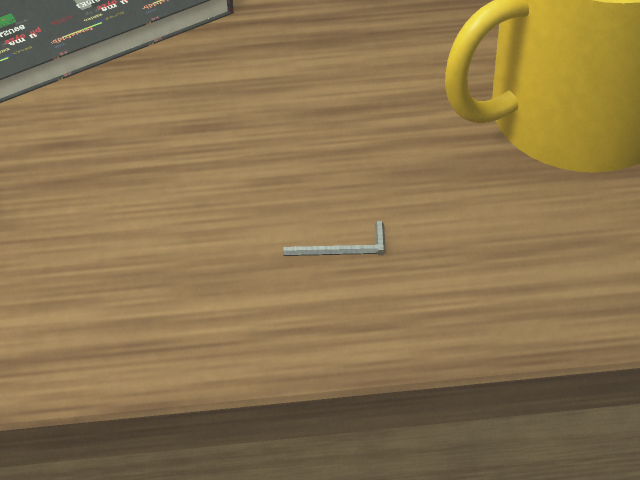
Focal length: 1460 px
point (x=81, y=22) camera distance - 732 mm.
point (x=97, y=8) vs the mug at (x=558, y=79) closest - The mug at (x=558, y=79).
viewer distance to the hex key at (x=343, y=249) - 644 mm.
